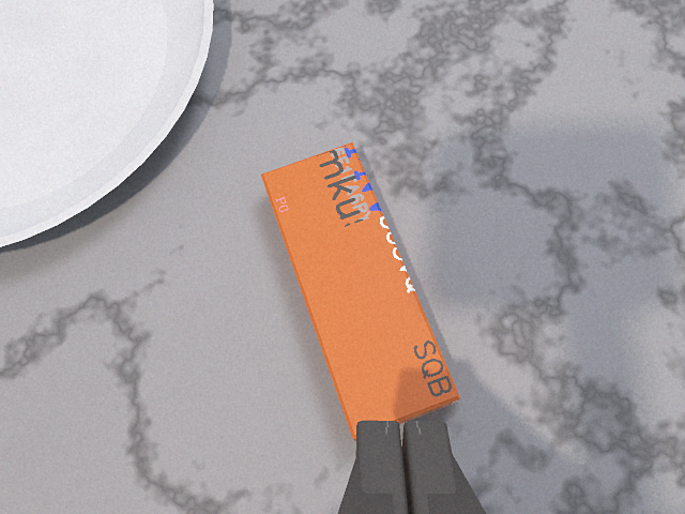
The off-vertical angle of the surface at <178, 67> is 59 degrees.
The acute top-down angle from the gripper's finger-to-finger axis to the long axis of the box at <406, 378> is 70 degrees.
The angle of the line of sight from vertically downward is 20 degrees.
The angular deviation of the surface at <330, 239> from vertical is 90 degrees.
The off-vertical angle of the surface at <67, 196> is 59 degrees.
